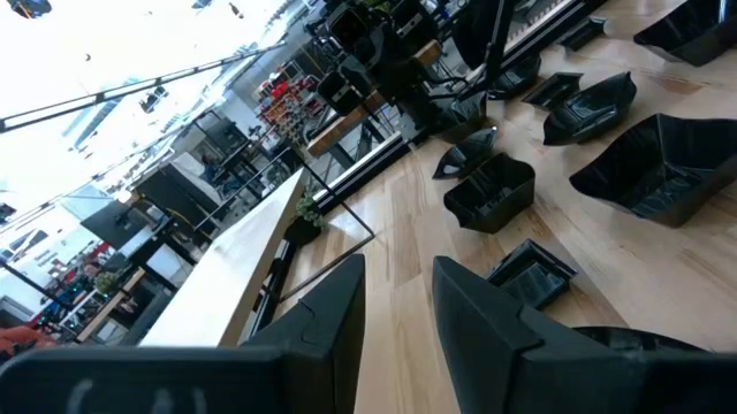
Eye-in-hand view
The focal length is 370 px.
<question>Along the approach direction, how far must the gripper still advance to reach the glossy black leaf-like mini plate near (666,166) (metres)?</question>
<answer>0.202</answer>
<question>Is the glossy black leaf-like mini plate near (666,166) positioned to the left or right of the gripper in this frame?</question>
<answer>right</answer>
